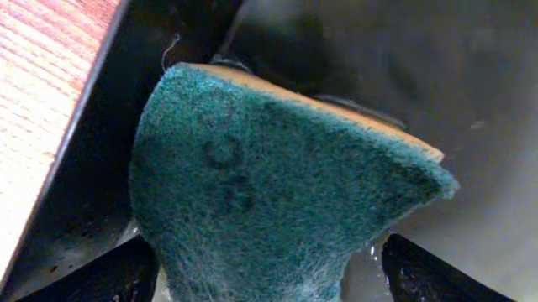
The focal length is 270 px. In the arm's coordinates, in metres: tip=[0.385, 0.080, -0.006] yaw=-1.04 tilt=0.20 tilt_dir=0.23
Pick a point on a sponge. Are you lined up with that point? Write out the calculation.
Sponge: pixel (269, 193)
Going straight down, the gripper lands at: (268, 248)
Error right in the picture ≈ -0.002 m
Error up in the picture ≈ 0.032 m
Picture right, in the arm's axes = (cos(yaw), sin(yaw)) = (cos(-1.04), sin(-1.04)) = (0.506, -0.862)
Picture up, in the arm's axes = (-sin(yaw), cos(yaw)) = (0.862, 0.506)
Move = error right × picture right + error up × picture up = -0.002 × (0.506, -0.862) + 0.032 × (0.862, 0.506) = (0.027, 0.018) m
New position = tip + move = (0.385, 0.080) + (0.027, 0.018) = (0.412, 0.098) m
Distance to move = √(0.027² + 0.018²) = 0.032 m
Lined up (within 0.02 m)? 0.032 ≥ 0.02, so no
